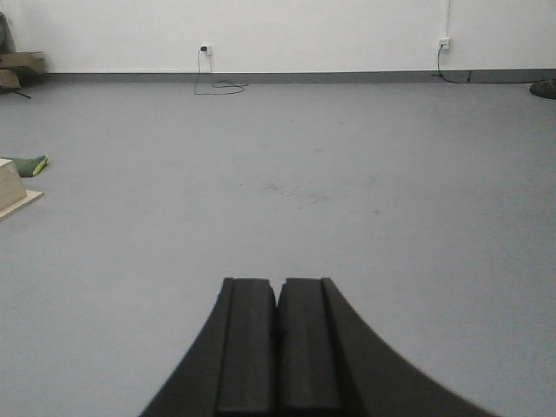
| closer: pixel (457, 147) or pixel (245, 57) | pixel (457, 147) |
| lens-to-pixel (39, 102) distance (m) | 4.13 |
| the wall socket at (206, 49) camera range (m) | 3.99 |
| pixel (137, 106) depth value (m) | 3.67 |
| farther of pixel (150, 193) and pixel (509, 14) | pixel (509, 14) |
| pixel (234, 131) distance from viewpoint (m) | 2.88 |
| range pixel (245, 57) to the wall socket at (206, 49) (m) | 0.38 |
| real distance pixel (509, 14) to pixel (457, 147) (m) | 1.46 |
